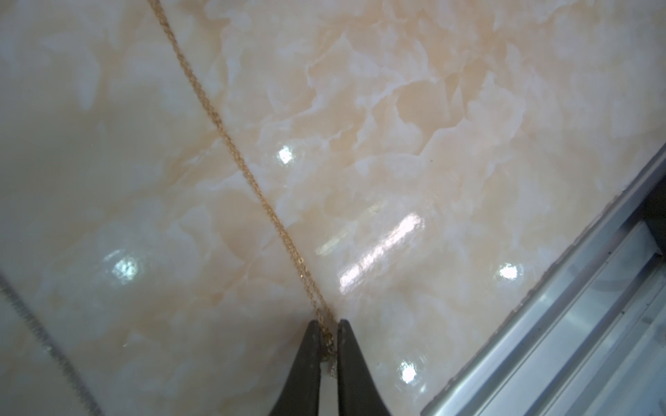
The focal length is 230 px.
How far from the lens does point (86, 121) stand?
84 millimetres

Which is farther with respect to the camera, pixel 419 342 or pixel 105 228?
pixel 419 342

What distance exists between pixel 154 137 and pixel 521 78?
17.8 centimetres

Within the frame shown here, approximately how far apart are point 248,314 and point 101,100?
0.093m

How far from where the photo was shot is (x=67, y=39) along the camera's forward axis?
8.3 cm

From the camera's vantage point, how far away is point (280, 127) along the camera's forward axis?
3.87 inches

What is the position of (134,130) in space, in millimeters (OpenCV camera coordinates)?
(-73, -25, 87)

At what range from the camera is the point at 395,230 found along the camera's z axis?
10.8 centimetres

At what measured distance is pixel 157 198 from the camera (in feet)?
0.289

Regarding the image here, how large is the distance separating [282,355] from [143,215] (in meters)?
0.074

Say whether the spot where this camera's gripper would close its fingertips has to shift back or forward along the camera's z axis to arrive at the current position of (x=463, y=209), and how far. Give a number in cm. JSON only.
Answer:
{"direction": "forward", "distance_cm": 2.1}

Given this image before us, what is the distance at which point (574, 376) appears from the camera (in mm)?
129

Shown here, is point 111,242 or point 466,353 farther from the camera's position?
point 466,353

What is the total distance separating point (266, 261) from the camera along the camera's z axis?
0.096m

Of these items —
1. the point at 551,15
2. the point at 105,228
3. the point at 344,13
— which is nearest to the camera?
the point at 105,228

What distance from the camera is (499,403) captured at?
0.119m

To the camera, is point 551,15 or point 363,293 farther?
point 551,15

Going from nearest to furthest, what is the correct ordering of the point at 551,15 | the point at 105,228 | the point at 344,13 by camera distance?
the point at 105,228
the point at 344,13
the point at 551,15

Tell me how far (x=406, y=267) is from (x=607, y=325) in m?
0.134

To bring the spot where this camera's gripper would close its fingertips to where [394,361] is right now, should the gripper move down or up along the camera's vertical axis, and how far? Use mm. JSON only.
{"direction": "down", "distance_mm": 17}

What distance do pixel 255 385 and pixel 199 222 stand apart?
6.5cm

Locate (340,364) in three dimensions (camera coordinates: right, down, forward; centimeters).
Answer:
(0.3, 4.6, 7.0)

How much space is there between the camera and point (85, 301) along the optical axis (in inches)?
3.24

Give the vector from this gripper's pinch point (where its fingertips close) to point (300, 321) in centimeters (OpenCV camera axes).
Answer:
(-1.2, -0.4, 0.3)

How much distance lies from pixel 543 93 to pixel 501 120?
0.033 m

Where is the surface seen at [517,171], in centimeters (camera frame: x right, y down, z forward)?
(10.0, -1.6, 12.4)

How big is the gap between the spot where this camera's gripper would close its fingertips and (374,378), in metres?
0.031
